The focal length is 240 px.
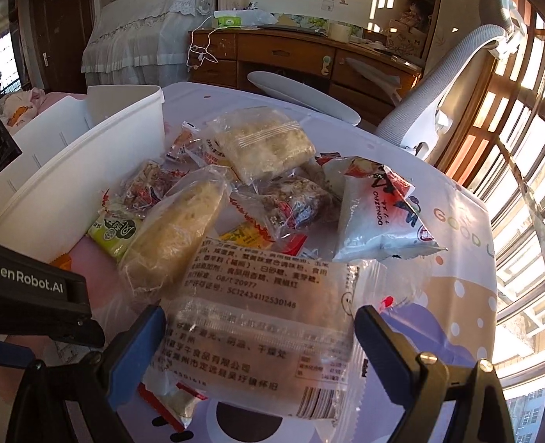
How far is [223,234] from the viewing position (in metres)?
0.157

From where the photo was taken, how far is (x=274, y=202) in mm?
178

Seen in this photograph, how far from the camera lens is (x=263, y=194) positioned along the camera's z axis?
0.602ft

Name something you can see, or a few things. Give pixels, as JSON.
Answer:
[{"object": "clear printed packet", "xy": [259, 322]}]

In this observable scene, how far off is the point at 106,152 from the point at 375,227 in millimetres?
221

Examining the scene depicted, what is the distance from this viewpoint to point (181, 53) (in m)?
1.099

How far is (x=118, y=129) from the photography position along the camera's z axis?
0.162 meters

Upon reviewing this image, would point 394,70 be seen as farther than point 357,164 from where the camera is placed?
Yes

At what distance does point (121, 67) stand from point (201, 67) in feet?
2.355

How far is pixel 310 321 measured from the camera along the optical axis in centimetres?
9.2

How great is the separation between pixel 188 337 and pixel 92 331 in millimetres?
55

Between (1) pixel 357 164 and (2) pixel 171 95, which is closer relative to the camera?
(1) pixel 357 164

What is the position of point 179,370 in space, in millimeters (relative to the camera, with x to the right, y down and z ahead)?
(-39, 63, 81)

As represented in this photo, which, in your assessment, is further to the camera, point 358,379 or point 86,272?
point 86,272

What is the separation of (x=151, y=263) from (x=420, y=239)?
182 mm

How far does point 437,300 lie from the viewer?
0.165 meters

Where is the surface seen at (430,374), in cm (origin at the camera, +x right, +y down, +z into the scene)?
(5.3, 4.8, 5.4)

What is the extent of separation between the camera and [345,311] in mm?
98
